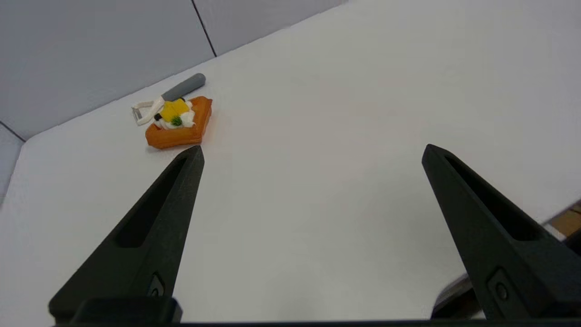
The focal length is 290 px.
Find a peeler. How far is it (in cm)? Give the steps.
Pixel: (194, 82)
Opposite edges: (134, 117), (205, 81)
Size in the image = sqrt((205 - 134)**2 + (117 - 81)**2) = 80 px
Actual size ~ 14.2 cm
Depth = focal length * actual size / size in the image = 290 * 14.2 / 80 = 51.5 cm
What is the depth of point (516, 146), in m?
0.32
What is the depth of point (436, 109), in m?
0.38
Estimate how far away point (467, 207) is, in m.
0.09
